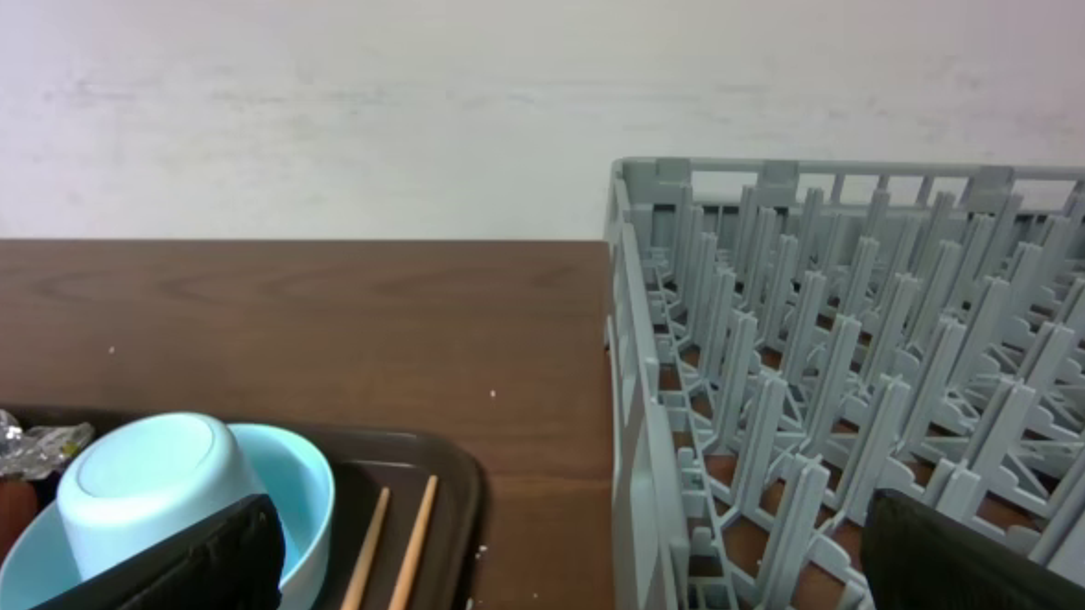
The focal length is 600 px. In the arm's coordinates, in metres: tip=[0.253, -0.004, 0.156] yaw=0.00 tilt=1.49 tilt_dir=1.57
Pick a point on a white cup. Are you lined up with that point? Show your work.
White cup: pixel (164, 472)
Spot straight below the gripper: below the image
Gap right in the image ≈ -0.141 m
Gap up in the image ≈ 0.093 m
Image right, in the arm's axes = (cos(yaw), sin(yaw)) = (cos(0.00), sin(0.00)) = (1.000, 0.000)
Image up, in the arm's axes = (-sin(yaw), cos(yaw)) = (0.000, 1.000)
Move = gap right × image right + gap up × image up = -0.141 × (1.000, 0.000) + 0.093 × (0.000, 1.000) = (-0.141, 0.093) m
Goal = tip + move = (0.253, -0.004) + (-0.141, 0.093) = (0.112, 0.089) m
Length of the move = √((-0.141)² + 0.093²) = 0.169 m
Lined up (within 0.02 m)? 0.169 ≥ 0.02, so no
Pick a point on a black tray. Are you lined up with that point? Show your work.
Black tray: pixel (393, 459)
Spot straight below the gripper: below the image
Gap right in the image ≈ -0.096 m
Gap up in the image ≈ 0.193 m
Image right, in the arm's axes = (cos(yaw), sin(yaw)) = (cos(0.00), sin(0.00)) = (1.000, 0.000)
Image up, in the arm's axes = (-sin(yaw), cos(yaw)) = (0.000, 1.000)
Move = gap right × image right + gap up × image up = -0.096 × (1.000, 0.000) + 0.193 × (0.000, 1.000) = (-0.096, 0.193) m
Goal = tip + move = (0.253, -0.004) + (-0.096, 0.193) = (0.157, 0.189) m
Length of the move = √((-0.096)² + 0.193²) = 0.216 m
Lined up (within 0.02 m)? 0.216 ≥ 0.02, so no
